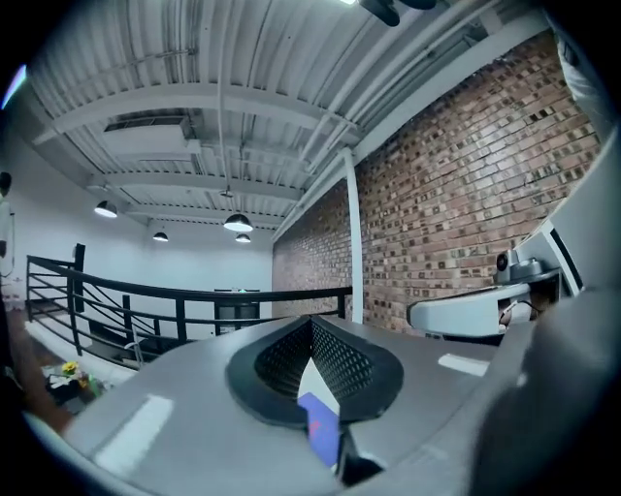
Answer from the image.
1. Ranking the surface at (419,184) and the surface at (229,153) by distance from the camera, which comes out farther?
surface at (229,153)
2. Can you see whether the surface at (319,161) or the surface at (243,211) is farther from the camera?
surface at (243,211)
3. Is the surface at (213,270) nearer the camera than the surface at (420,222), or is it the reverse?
surface at (420,222)
